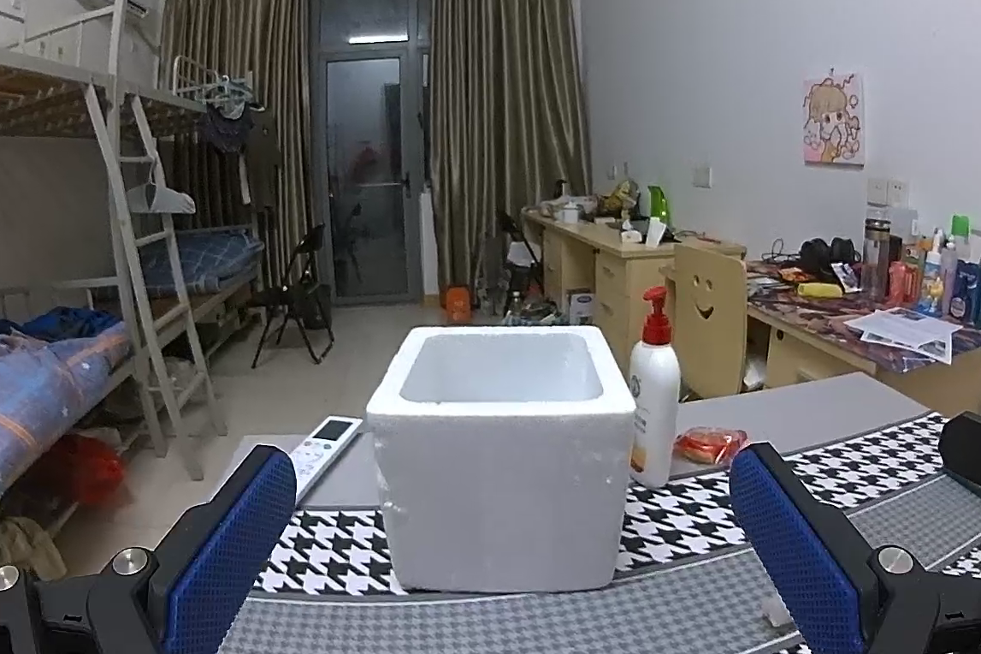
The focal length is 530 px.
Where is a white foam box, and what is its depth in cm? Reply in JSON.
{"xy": [499, 431], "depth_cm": 32.3}
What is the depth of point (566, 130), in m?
3.900
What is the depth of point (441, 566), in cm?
35.2
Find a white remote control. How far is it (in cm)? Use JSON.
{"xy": [319, 449], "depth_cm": 53.6}
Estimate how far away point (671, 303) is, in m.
1.619
